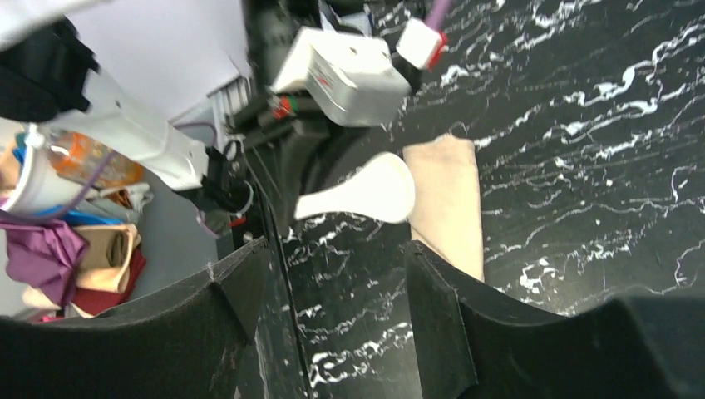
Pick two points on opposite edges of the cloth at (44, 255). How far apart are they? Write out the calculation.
True span ≈ 14.0 cm
Edge pixels: (43, 226), (46, 294)
Span in pixels = sqrt((46 - 43)^2 + (294 - 226)^2) = 68 px
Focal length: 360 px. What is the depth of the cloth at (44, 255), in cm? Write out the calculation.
Depth = focal length * true span / span in pixels = 360 * 14.0 / 68 = 74.1 cm
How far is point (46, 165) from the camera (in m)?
0.717
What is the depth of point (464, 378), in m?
0.073
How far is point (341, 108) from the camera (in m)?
0.172
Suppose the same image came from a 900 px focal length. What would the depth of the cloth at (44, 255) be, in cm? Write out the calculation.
Depth = focal length * true span / span in pixels = 900 * 14.0 / 68 = 185.3 cm
